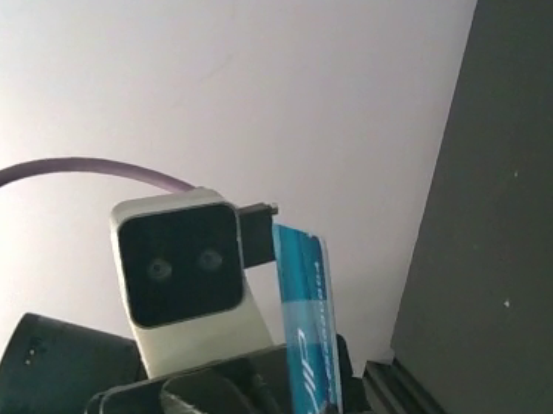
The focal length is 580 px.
The actual distance between pixel column 361, row 161 and pixel column 105, row 85 is close to 32.3 centimeters.
Between pixel column 249, row 380 and pixel column 361, row 161, the one lying at greater depth is pixel column 361, row 161.
The image puts pixel column 448, row 224 at a depth of 60.1 centimeters.
